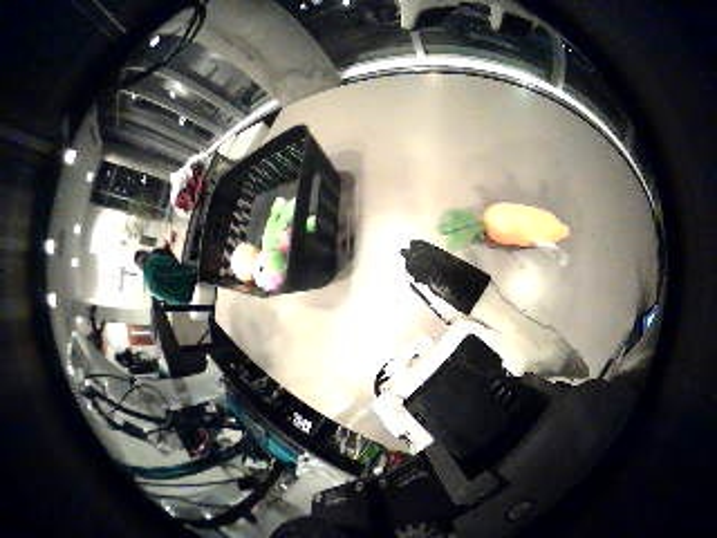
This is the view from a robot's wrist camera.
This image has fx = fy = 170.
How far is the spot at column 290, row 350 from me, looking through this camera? around 35.4cm
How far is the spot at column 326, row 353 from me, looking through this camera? around 31.4cm
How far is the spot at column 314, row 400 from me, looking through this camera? around 31.3cm
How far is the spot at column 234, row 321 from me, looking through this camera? around 46.5cm
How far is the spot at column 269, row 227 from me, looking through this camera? around 31.6cm
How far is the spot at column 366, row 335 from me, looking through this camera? around 28.5cm
